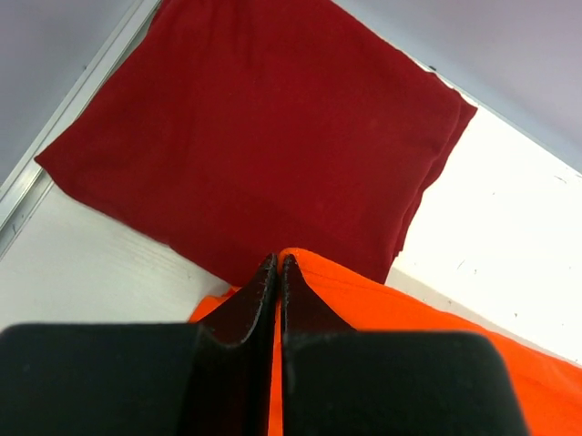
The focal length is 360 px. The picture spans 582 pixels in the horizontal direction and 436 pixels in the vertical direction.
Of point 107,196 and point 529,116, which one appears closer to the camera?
point 107,196

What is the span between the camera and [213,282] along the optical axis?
0.244m

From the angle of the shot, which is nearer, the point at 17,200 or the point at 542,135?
the point at 17,200

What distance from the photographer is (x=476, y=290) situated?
29.8 cm

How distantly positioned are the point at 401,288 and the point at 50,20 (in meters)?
0.305

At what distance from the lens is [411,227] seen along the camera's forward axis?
0.292m

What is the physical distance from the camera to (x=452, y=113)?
266 millimetres

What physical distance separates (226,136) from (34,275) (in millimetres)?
147

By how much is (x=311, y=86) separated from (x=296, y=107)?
2.0 centimetres

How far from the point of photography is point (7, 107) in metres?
0.225

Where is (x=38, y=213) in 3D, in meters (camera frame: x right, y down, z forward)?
(-0.159, -0.003, 0.224)

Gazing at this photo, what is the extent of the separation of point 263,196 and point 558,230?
29.3 cm

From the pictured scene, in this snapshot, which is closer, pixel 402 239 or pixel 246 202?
pixel 246 202

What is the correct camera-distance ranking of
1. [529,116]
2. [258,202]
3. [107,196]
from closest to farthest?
[107,196], [258,202], [529,116]

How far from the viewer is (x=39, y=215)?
0.224m

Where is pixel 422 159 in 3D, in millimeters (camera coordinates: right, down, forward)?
(99, -44, 265)

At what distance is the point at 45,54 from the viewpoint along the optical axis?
233mm

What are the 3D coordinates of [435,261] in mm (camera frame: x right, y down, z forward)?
(121, 36, 292)

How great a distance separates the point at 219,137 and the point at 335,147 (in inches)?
3.23

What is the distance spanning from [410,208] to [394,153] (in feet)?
0.150

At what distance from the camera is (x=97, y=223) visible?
0.761 feet

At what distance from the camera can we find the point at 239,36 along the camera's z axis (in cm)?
24.4

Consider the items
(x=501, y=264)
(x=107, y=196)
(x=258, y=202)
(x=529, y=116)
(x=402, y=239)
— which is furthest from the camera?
(x=529, y=116)
